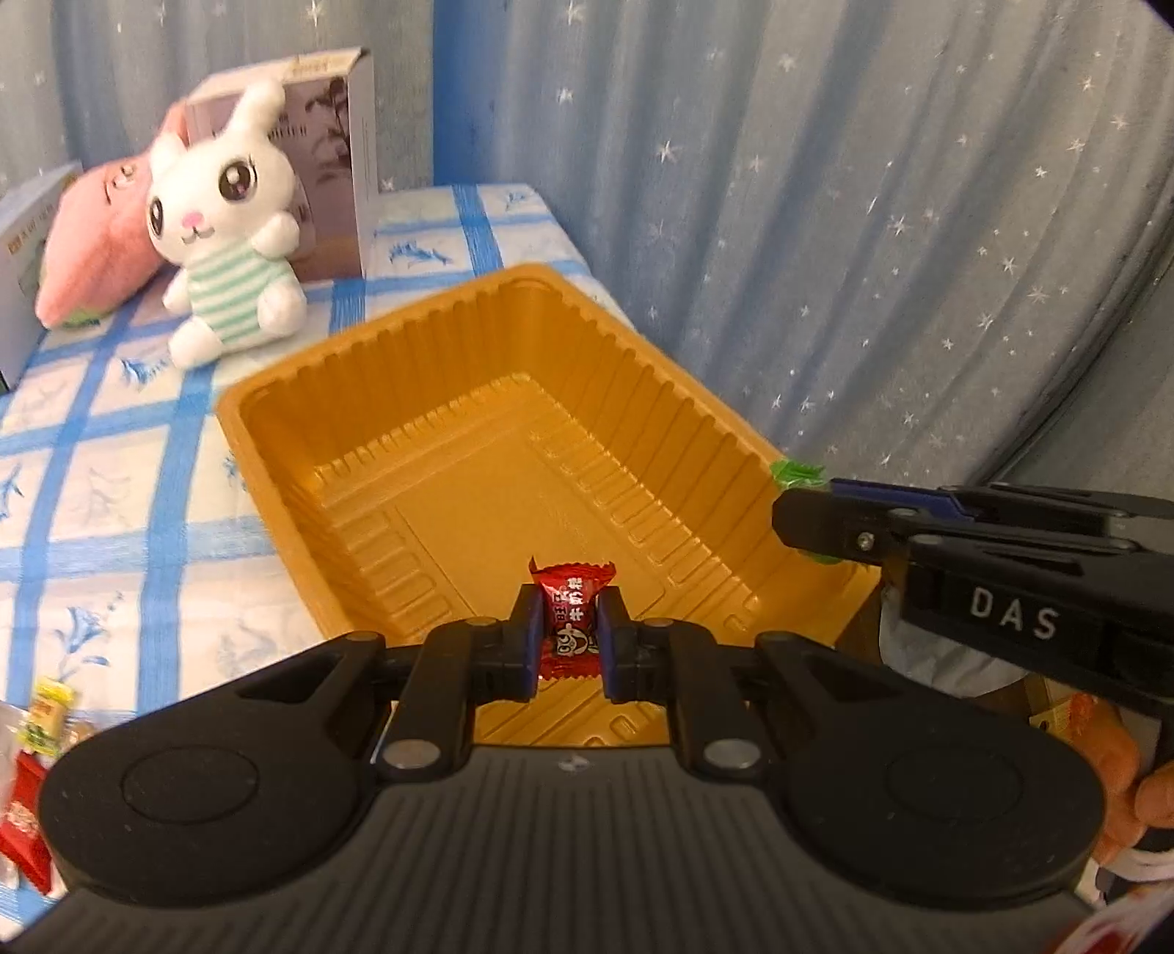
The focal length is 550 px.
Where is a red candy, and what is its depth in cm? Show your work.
Position in the image: (569, 584)
Edges: (566, 676), (572, 563)
Apparent span = √((572 − 566)² + (676 − 563)²) = 113 px
True span ≈ 3.1 cm
Depth = focal length × true span / apparent span = 550 × 3.1 / 113 = 15.1 cm
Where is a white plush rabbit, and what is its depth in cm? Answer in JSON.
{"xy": [218, 216], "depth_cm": 27.3}
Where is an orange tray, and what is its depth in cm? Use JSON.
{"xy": [491, 425], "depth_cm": 32.9}
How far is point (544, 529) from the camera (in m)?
0.291
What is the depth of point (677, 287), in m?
0.690
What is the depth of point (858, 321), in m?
0.761
